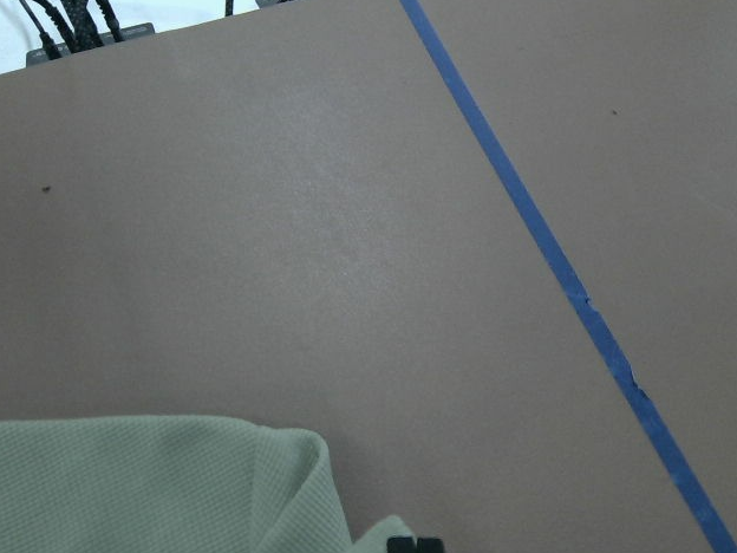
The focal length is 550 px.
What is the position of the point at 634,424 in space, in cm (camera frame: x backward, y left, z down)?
(-23.4, -11.4, 6.4)

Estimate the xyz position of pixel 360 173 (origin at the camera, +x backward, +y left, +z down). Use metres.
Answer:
(-0.276, 0.004, -0.052)

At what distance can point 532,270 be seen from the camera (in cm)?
26.0

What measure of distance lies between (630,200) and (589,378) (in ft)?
0.326

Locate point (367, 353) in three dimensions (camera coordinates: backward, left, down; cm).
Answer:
(-23.8, 0.0, 3.4)

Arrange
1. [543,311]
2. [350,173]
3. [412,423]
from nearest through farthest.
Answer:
[412,423]
[543,311]
[350,173]

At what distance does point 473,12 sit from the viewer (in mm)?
326

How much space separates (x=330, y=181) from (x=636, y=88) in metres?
0.185

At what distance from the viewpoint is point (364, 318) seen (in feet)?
0.803

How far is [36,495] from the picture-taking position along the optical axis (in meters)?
0.207

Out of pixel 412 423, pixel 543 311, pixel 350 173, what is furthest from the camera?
pixel 350 173

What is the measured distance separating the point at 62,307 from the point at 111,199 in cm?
5.7

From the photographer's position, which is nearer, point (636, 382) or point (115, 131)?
point (636, 382)

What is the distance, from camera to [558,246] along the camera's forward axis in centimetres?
26.6

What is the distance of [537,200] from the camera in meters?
0.276

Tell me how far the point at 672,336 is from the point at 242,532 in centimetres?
20.4

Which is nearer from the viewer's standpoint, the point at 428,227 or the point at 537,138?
the point at 428,227

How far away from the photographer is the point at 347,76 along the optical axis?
0.300 metres

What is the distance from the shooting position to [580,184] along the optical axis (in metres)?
0.281

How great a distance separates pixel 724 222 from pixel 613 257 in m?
0.066

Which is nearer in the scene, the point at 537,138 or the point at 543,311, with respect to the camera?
the point at 543,311

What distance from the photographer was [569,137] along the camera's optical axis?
0.962 feet

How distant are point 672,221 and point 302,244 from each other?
186 millimetres
